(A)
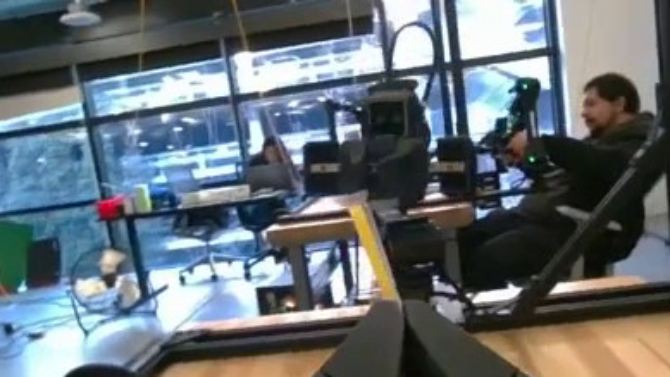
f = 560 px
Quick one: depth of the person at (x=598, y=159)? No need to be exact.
~199 cm
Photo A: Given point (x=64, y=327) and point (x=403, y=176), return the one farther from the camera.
point (x=64, y=327)
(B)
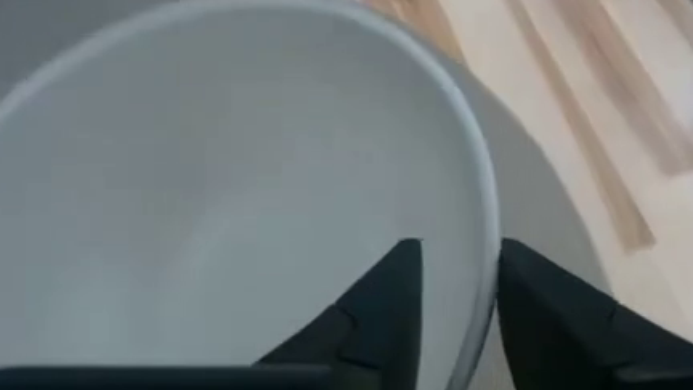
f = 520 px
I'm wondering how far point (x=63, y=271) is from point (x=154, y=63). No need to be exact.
~6 cm
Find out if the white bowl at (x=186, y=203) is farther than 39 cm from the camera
no
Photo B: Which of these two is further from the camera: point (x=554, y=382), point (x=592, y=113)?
point (x=592, y=113)
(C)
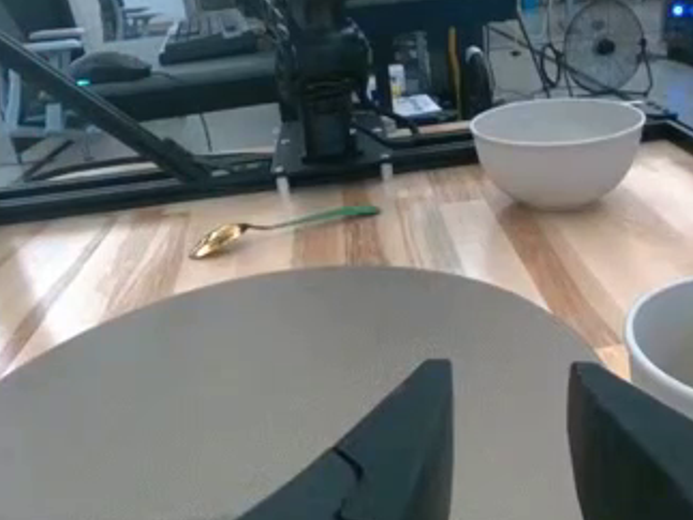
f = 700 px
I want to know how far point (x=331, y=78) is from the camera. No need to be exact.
~69 cm
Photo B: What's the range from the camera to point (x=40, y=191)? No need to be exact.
~14 cm
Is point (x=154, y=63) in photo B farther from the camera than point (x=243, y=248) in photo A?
no
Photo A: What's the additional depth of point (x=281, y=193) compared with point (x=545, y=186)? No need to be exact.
~167 cm
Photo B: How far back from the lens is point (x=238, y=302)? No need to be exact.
~17 cm
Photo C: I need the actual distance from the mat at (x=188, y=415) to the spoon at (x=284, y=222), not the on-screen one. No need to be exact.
~28 cm
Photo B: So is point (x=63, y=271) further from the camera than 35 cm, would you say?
no
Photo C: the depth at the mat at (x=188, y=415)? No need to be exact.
~40 cm
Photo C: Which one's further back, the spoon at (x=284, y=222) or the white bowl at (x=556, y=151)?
the spoon
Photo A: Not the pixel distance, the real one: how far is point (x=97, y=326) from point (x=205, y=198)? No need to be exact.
~118 cm
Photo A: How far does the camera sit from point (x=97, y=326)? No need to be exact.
~391 cm
